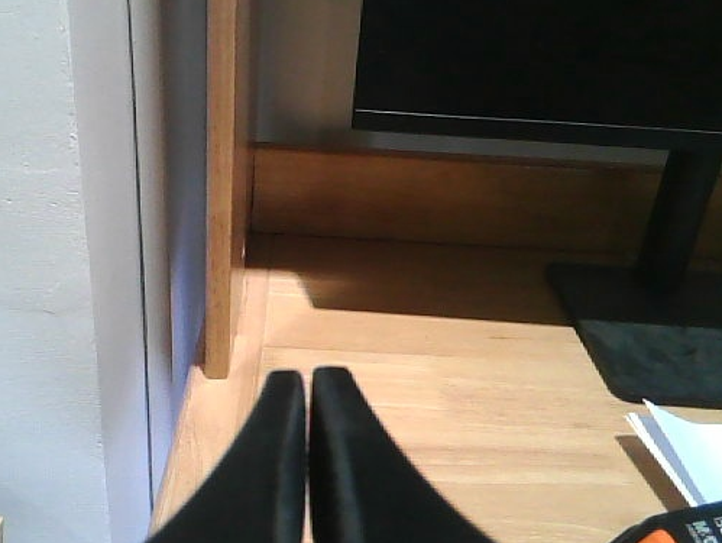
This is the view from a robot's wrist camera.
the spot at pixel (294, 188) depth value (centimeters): 63.5
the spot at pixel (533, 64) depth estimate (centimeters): 42.8
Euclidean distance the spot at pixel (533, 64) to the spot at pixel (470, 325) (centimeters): 20.1
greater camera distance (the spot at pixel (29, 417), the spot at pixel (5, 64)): spot at pixel (29, 417)
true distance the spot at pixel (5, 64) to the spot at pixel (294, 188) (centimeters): 31.0
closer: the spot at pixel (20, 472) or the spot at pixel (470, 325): spot at pixel (20, 472)
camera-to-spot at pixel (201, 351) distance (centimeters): 46.6
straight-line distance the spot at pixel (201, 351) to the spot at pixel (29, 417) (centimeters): 11.7
